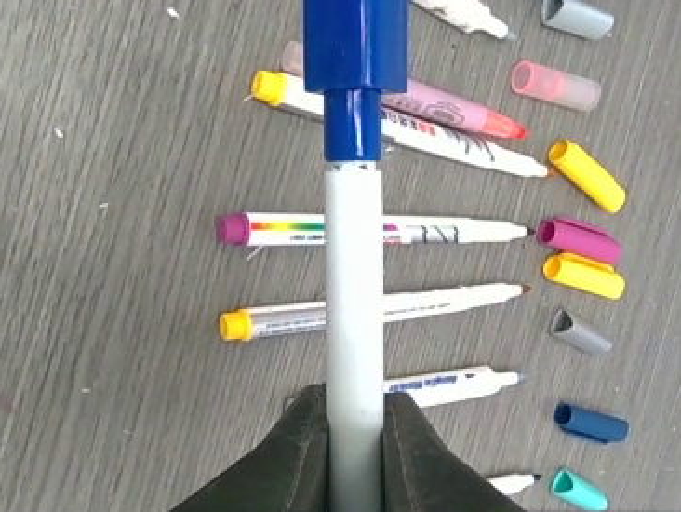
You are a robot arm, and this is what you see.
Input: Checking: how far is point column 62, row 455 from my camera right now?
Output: 22.3 cm
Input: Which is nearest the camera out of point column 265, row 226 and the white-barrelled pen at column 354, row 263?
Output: the white-barrelled pen at column 354, row 263
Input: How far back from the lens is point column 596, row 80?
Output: 31.5 cm
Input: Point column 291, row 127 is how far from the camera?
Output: 24.8 cm
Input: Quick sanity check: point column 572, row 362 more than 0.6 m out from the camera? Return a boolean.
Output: false
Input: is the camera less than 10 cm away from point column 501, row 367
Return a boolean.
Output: false
